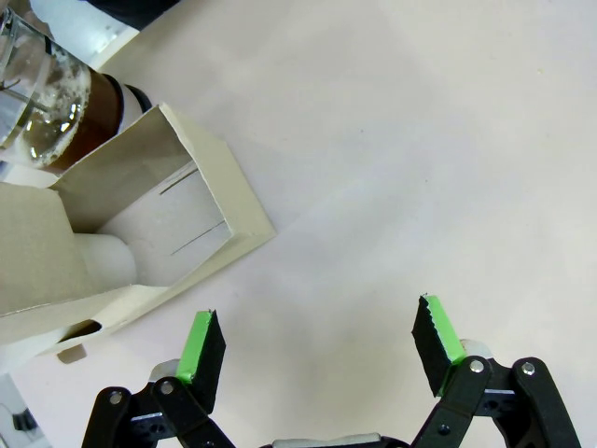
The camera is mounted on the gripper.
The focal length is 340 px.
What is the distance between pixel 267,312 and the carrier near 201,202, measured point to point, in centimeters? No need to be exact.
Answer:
10cm
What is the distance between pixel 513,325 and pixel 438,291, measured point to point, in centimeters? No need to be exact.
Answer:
7cm
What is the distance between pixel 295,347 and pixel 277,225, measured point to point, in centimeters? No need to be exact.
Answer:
9cm
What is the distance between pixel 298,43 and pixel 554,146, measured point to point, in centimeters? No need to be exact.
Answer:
23cm
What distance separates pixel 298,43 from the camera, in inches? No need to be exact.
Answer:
10in
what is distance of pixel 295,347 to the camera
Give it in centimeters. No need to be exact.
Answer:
23cm
